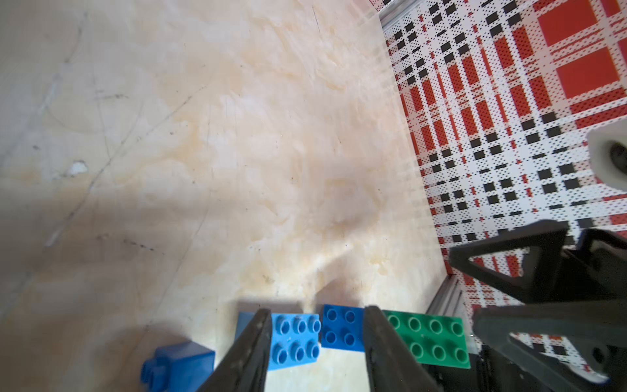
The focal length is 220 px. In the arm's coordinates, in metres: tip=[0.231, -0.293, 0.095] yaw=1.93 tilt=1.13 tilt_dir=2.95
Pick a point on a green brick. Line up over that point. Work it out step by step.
Green brick: pixel (432, 335)
Going straight down, the gripper lands at: (221, 310)
Offset right in the image ≈ 0.126 m
Offset up in the image ≈ -0.018 m
Image right, in the arm's axes = (cos(yaw), sin(yaw)) = (cos(1.93), sin(1.93)) = (-0.352, 0.936)
Image up, in the arm's axes = (-sin(yaw), cos(yaw)) = (-0.936, -0.352)
Move = offset right × image right + offset up × image up = 0.126 × (-0.352, 0.936) + (-0.018) × (-0.936, -0.352) = (-0.028, 0.124) m
New position = tip + move = (0.231, -0.293) + (-0.028, 0.124) = (0.203, -0.169) m
Length of the move = √((-0.028)² + 0.124²) = 0.127 m
Lined up before the move (within 0.02 m)? 0.127 ≥ 0.02, so no
